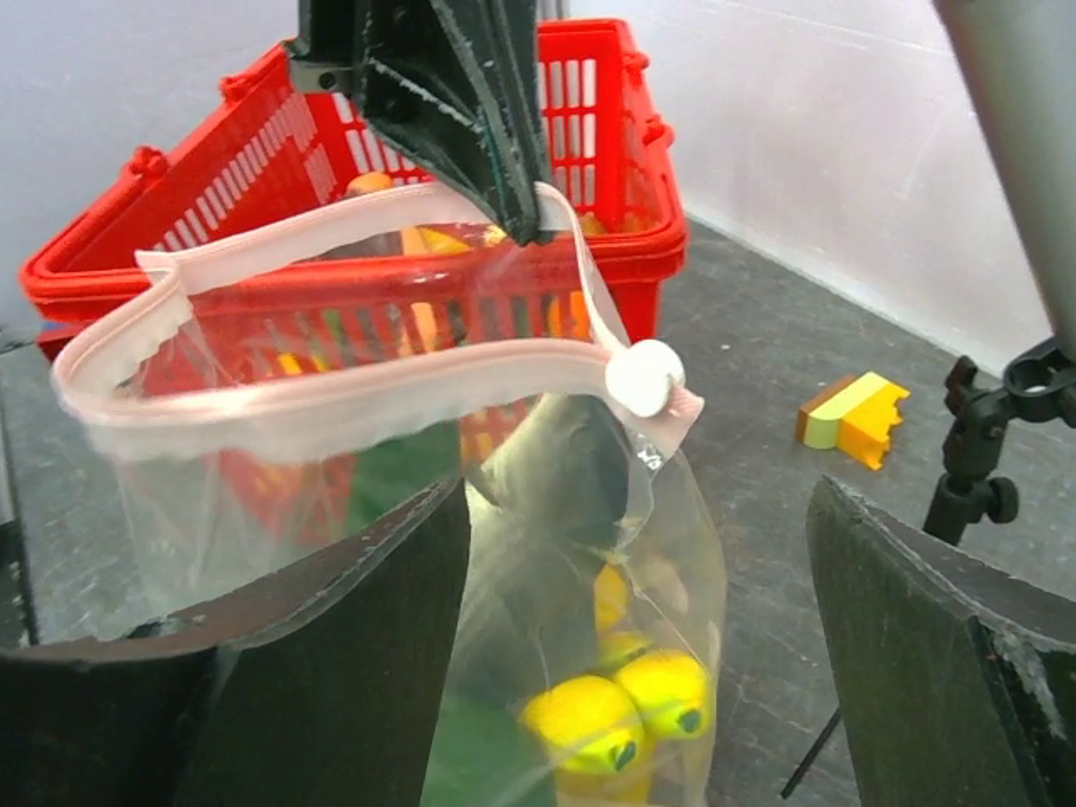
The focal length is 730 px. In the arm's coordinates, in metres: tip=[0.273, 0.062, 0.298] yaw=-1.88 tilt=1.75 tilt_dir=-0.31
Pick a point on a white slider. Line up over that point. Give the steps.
White slider: pixel (644, 375)
Spot straight below the gripper: below the picture
Error right in the picture ≈ 0.002 m
Error up in the picture ≈ 0.028 m
Picture right, in the arm's axes = (cos(yaw), sin(yaw)) = (cos(-1.88), sin(-1.88)) = (-0.304, -0.953)
Picture up, in the arm's axes = (-sin(yaw), cos(yaw)) = (0.953, -0.304)
Move = error right × picture right + error up × picture up = 0.002 × (-0.304, -0.953) + 0.028 × (0.953, -0.304) = (0.026, -0.010) m
New position = tip + move = (0.273, 0.062) + (0.026, -0.010) = (0.299, 0.052) m
Distance to move = √(0.026² + (-0.010)²) = 0.028 m
Already lined up (within 0.02 m)? 0.028 ≥ 0.02, so no
